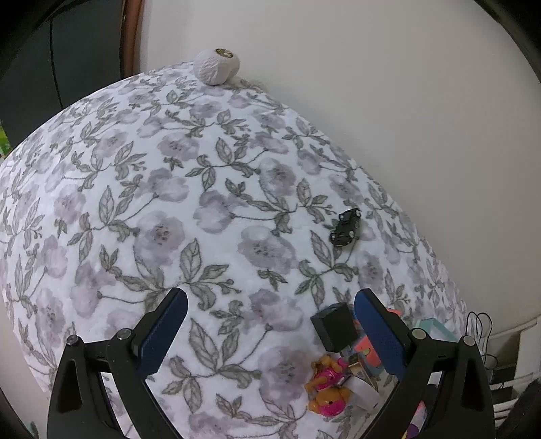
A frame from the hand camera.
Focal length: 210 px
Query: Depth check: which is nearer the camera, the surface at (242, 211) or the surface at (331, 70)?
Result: surface at (242, 211)
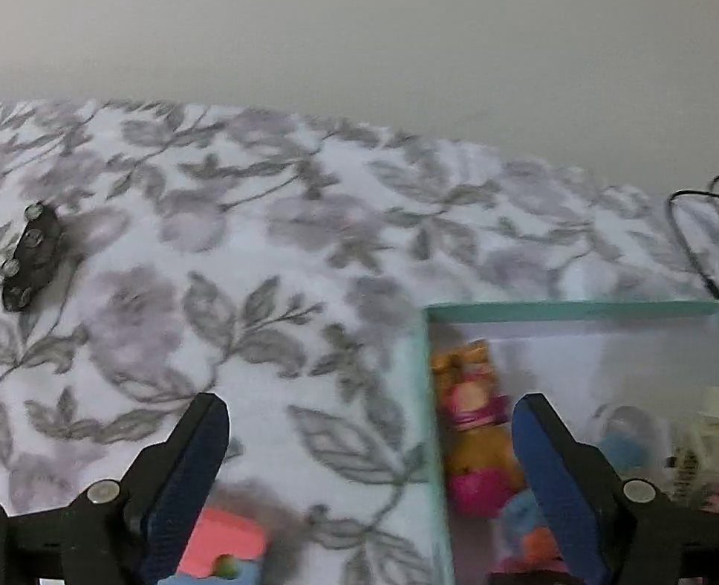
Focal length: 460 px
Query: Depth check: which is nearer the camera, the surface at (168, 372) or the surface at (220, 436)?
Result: surface at (220, 436)
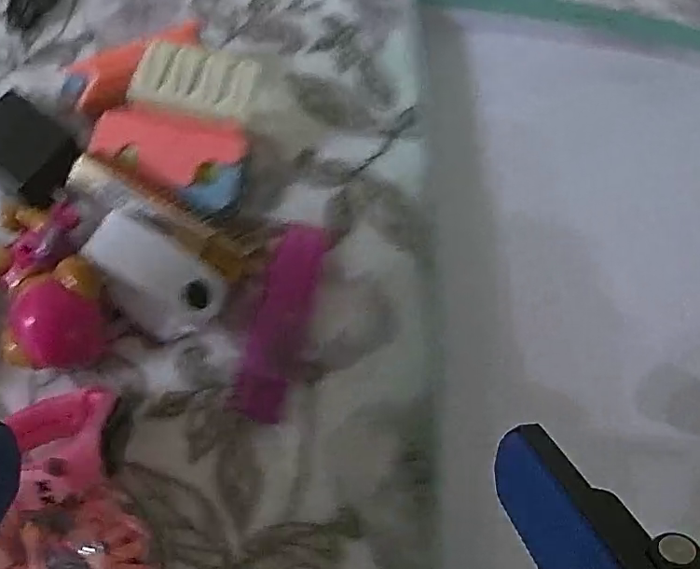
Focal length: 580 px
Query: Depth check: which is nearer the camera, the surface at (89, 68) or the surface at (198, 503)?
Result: surface at (198, 503)
